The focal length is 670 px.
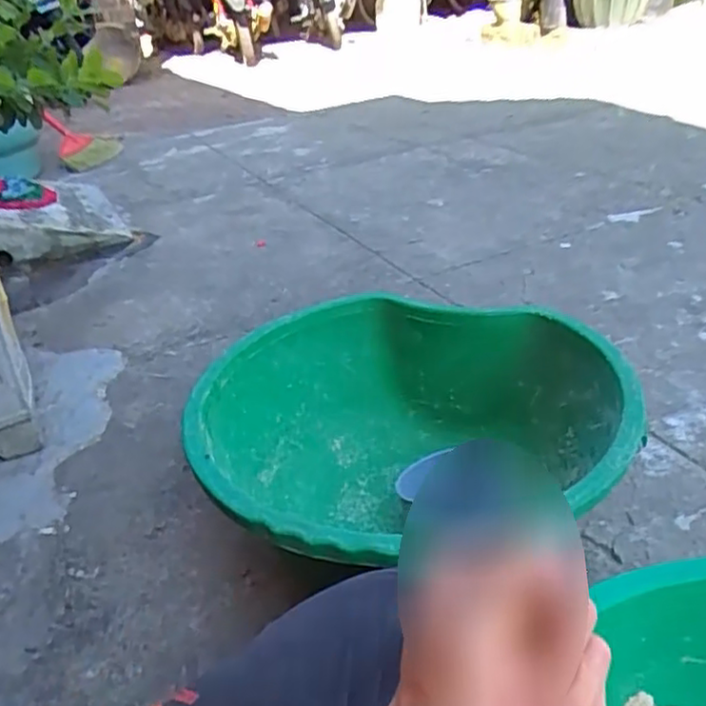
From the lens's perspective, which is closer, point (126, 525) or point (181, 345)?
point (126, 525)

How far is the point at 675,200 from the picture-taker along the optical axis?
1646mm

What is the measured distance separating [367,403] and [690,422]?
1.449ft

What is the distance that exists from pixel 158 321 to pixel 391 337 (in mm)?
605

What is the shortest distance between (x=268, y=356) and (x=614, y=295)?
0.72 metres

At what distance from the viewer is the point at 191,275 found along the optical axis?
1.50 m

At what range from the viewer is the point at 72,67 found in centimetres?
113.1

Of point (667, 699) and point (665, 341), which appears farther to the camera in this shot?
point (665, 341)

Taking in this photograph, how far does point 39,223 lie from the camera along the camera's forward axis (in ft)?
5.65

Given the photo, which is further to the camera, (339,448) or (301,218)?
(301,218)

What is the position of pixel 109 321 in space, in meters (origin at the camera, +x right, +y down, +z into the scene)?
(-0.497, -0.065, 1.361)

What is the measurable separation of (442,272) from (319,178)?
91.3cm

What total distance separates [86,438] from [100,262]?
789mm

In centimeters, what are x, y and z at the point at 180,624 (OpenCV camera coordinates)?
(-18.3, 28.8, 70.6)

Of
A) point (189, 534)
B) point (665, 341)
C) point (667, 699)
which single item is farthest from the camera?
point (665, 341)

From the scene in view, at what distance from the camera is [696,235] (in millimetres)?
1452

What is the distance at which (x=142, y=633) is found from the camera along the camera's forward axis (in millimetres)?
702

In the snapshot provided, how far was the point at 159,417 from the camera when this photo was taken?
3.478 ft

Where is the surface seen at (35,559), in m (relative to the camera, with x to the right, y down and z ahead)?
(-0.387, 0.252, 0.810)

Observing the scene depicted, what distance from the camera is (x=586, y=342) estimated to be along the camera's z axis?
75.2 cm

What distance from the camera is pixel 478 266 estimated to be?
4.702 feet

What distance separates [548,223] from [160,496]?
44.47 inches

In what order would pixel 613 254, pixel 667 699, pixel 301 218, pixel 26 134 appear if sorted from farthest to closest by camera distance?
pixel 26 134
pixel 301 218
pixel 613 254
pixel 667 699
